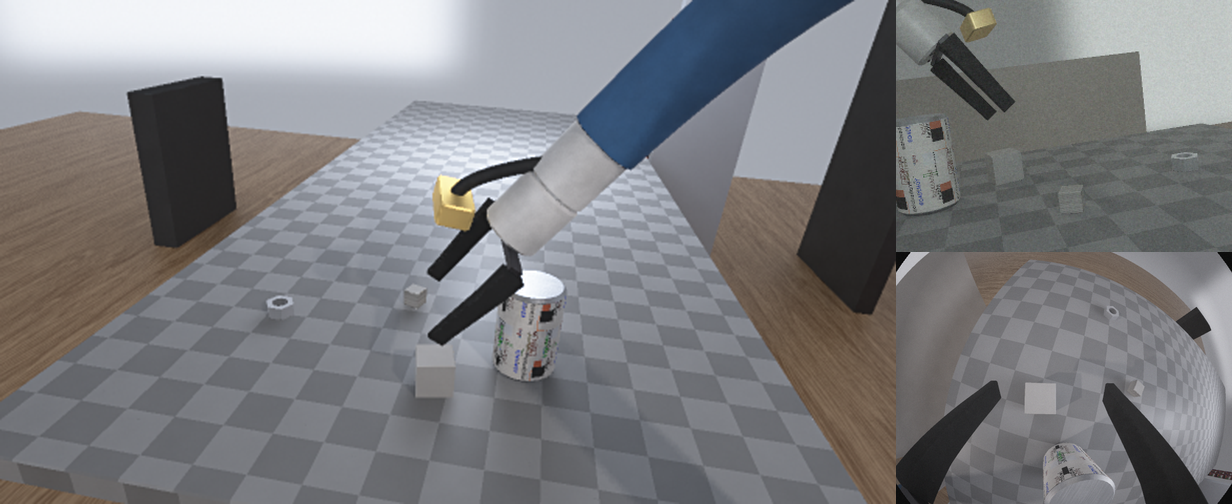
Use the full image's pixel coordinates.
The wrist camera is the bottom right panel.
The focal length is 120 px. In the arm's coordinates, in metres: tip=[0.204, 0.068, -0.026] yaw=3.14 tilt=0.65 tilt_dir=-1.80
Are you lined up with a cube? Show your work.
Cube: pixel (1040, 398)
Going straight down, the gripper lands at: (1047, 396)
Offset right in the picture ≈ -0.009 m
Offset up in the picture ≈ -0.003 m
Picture right, in the arm's axes = (cos(yaw), sin(yaw)) = (cos(3.14), sin(3.14)) = (-1.000, 0.002)
Picture up, in the arm's axes = (-sin(yaw), cos(yaw)) = (-0.002, -1.000)
Move = offset right * picture right + offset up * picture up = -0.009 * (-1.000, 0.002) + (-0.003) * (-0.002, -1.000) = (0.009, 0.003) m
Target = tip + move = (0.204, 0.068) + (0.009, 0.003) = (0.213, 0.071) m
Distance to move = sqrt(0.009^2 + 0.003^2) = 0.009 m
Lined up (within 0.02 m)? 0.009 < 0.02, so yes
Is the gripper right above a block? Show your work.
Block: pixel (1135, 388)
Going straight down, the gripper lands at: (1047, 396)
Offset right in the picture ≈ 0.160 m
Offset up in the picture ≈ 0.016 m
Picture right, in the arm's axes = (cos(yaw), sin(yaw)) = (cos(3.14), sin(3.14)) = (-1.000, 0.002)
Picture up, in the arm's axes = (-sin(yaw), cos(yaw)) = (-0.002, -1.000)
Move = offset right * picture right + offset up * picture up = 0.160 * (-1.000, 0.002) + 0.016 * (-0.002, -1.000) = (-0.160, -0.016) m
Target = tip + move = (0.204, 0.068) + (-0.160, -0.016) = (0.044, 0.052) m
Distance to move = sqrt((-0.160)^2 + (-0.016)^2) = 0.161 m
Lined up (within 0.02 m)? 0.161 >= 0.02, so no
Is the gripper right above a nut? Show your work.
Nut: pixel (1110, 315)
Going straight down, the gripper lands at: (1047, 396)
Offset right in the picture ≈ 0.128 m
Offset up in the picture ≈ 0.182 m
Picture right, in the arm's axes = (cos(yaw), sin(yaw)) = (cos(3.14), sin(3.14)) = (-1.000, 0.002)
Picture up, in the arm's axes = (-sin(yaw), cos(yaw)) = (-0.002, -1.000)
Move = offset right * picture right + offset up * picture up = 0.128 * (-1.000, 0.002) + 0.182 * (-0.002, -1.000) = (-0.128, -0.182) m
Target = tip + move = (0.204, 0.068) + (-0.128, -0.182) = (0.076, -0.114) m
Distance to move = sqrt((-0.128)^2 + (-0.182)^2) = 0.223 m
Lined up (within 0.02 m)? 0.223 >= 0.02, so no
